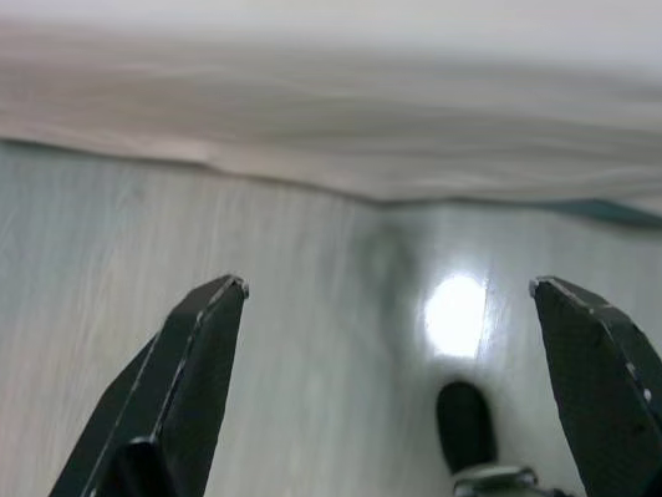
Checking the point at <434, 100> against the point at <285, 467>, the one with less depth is the point at <434, 100>.
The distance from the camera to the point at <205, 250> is 70.4 centimeters.
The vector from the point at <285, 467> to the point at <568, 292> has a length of 62.9 centimeters.
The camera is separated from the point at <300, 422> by 65.8 centimeters.
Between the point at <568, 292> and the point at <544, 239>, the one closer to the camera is the point at <568, 292>.
